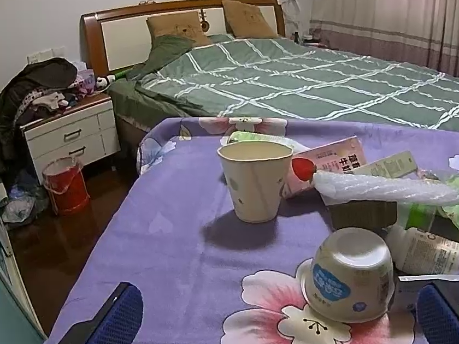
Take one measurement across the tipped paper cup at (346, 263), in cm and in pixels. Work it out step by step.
Physical span ≈ 8.9 cm
Edges: (346, 227), (346, 323)
Span in the image = 323 − 227 = 96 px
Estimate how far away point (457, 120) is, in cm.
123.1
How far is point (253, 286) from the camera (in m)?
0.318
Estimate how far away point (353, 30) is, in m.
3.161
